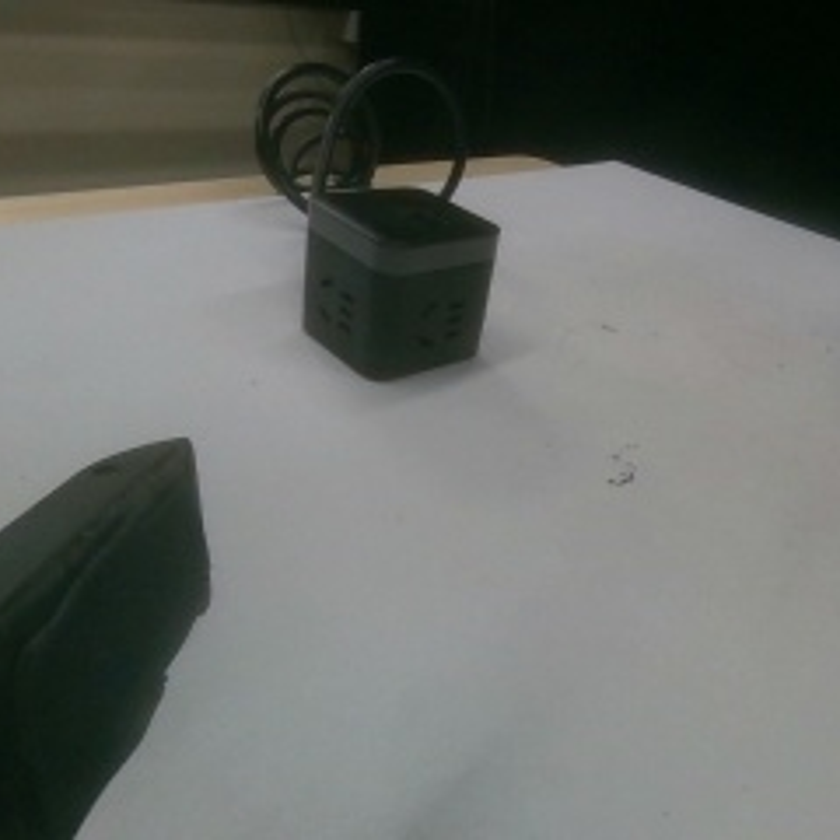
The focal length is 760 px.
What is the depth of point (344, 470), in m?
0.248
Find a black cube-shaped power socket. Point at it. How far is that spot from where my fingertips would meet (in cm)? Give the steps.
Where the fingertips would meet: at (541, 470), depth ≈ 11.4 cm
Black cube-shaped power socket: at (400, 250), depth ≈ 27.1 cm
Ahead = object depth - fingertip depth = 27.1 - 11.4 = 15.7 cm
Right of the fingertips ≈ -3.7 cm
Down from the fingertips ≈ -6.8 cm
Distance = sqrt(ahead^2 + right^2 + down^2) = sqrt(15.7^2 + (-3.7)^2 + (-6.8)^2) = 17.5 cm
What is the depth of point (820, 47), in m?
0.716
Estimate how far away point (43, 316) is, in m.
0.299
